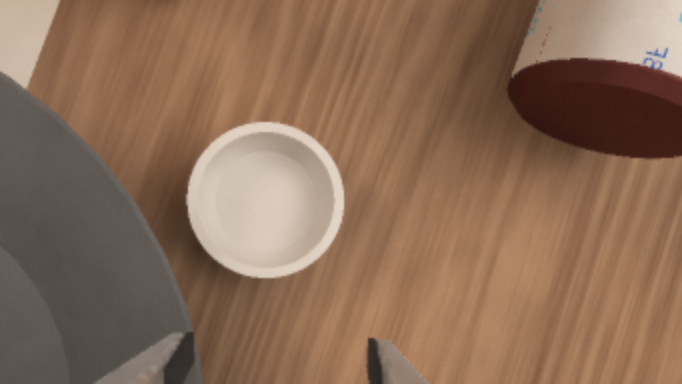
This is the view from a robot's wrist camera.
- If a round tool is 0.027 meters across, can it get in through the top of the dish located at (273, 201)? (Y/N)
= Y
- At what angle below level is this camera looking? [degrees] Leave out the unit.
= 80
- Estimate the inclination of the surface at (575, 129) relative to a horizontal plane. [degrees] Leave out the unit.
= 90
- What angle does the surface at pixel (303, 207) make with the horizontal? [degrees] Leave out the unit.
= 0
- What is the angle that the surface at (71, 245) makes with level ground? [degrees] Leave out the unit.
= 34
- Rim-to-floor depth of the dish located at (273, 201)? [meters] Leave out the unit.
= 0.013
